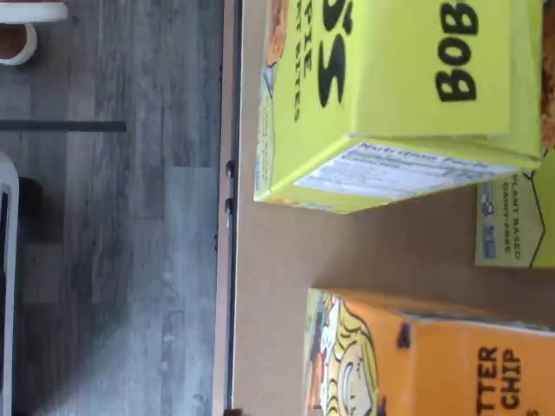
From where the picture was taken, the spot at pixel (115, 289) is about 0.938 meters away.
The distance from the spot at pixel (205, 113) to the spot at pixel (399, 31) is 0.902 meters.
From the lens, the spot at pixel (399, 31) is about 0.116 meters away.
